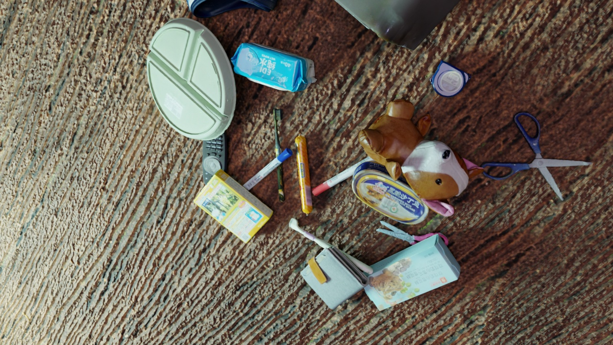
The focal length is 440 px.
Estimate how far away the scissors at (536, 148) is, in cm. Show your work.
Edge pixels: (519, 112), (588, 165)
Physical span across the line of sight ≈ 14.6 cm
Apparent span = sqrt((588 - 519)^2 + (165 - 112)^2) = 87 px
Depth = focal length * physical span / apparent span = 440 * 14.6 / 87 = 73.8 cm
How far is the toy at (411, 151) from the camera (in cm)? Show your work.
Edge pixels: (363, 129), (453, 213)
Physical span across the line of sight ≈ 20.5 cm
Apparent span = sqrt((453 - 363)^2 + (213 - 129)^2) = 123 px
Depth = focal length * physical span / apparent span = 440 * 20.5 / 123 = 73.3 cm
